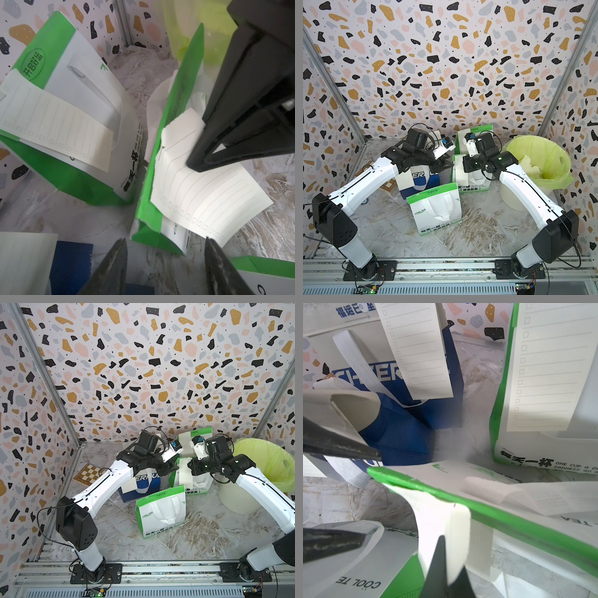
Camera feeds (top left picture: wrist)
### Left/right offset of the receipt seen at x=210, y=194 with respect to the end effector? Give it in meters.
0.034 meters to the right.

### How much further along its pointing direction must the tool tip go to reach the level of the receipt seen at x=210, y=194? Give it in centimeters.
4.2 centimeters.

